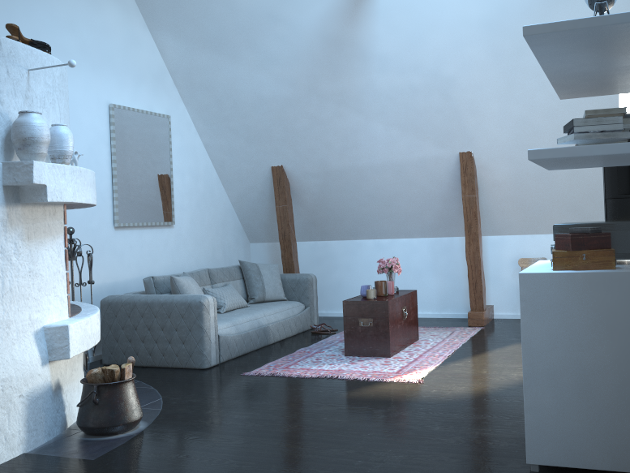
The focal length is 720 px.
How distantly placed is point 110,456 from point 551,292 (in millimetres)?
2423

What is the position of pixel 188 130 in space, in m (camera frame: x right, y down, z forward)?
(-1.44, -1.21, 8.23)

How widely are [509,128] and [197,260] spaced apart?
3.76m

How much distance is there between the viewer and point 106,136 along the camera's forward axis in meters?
6.94

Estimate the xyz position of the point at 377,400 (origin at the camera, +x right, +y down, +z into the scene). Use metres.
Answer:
(0.41, 1.08, 4.76)

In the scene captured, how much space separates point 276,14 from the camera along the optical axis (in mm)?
7027

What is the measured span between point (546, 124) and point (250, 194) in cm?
363

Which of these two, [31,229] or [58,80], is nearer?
[31,229]

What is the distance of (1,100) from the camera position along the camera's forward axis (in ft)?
13.3

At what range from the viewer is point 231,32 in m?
7.32

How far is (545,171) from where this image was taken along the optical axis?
7397 millimetres

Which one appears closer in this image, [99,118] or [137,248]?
[99,118]

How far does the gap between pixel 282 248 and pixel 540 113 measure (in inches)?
132

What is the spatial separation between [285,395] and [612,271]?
259 cm

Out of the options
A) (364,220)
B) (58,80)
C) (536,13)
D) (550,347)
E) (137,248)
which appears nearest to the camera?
(550,347)

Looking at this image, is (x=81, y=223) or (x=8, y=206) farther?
(x=81, y=223)

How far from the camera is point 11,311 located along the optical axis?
4028 mm

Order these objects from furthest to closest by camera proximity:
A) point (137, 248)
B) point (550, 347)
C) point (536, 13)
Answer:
point (137, 248) > point (536, 13) > point (550, 347)

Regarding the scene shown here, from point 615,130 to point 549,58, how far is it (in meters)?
0.51

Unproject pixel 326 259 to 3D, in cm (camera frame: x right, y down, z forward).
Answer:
(14, 28, 905)

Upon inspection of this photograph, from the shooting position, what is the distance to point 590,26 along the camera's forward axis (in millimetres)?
2441

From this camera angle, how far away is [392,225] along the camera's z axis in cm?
854

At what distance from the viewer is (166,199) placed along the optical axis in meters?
7.74
